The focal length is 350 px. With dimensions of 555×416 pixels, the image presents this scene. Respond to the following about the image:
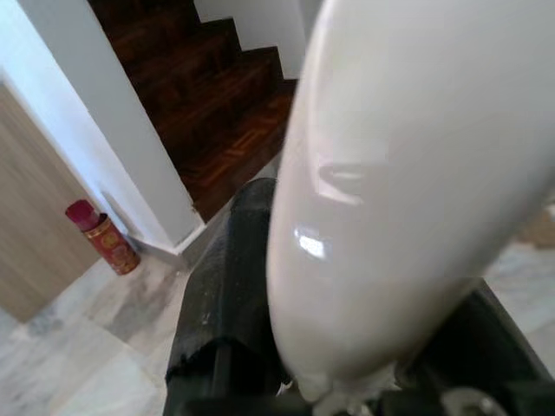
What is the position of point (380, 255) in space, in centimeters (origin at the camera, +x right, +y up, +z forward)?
(2.0, -1.0, 7.0)

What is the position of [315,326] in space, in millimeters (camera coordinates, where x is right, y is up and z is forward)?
(9, -29, 82)

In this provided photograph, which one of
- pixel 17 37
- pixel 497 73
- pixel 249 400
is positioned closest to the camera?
pixel 497 73

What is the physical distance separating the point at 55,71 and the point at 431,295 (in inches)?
39.36

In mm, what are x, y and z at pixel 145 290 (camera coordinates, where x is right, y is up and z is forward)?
(-453, -296, 1191)

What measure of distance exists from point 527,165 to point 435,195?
1.5cm

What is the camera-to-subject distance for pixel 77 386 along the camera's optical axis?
0.96 metres

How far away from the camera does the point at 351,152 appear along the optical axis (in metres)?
0.07

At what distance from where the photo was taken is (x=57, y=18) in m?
0.80

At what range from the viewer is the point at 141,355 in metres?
0.98

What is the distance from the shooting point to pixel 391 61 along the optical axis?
62 millimetres

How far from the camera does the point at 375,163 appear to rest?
0.07m

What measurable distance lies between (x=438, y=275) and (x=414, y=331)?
17mm

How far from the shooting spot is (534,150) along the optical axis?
0.06m

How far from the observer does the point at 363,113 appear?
66mm

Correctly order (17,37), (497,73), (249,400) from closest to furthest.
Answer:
(497,73)
(249,400)
(17,37)

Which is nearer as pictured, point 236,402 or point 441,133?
point 441,133

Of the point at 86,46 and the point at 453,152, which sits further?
the point at 86,46

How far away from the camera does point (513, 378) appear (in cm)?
7.7

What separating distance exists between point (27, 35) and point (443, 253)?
1006 millimetres

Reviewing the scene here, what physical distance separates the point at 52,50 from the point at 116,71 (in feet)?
0.47

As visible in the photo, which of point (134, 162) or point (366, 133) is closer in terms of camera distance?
point (366, 133)
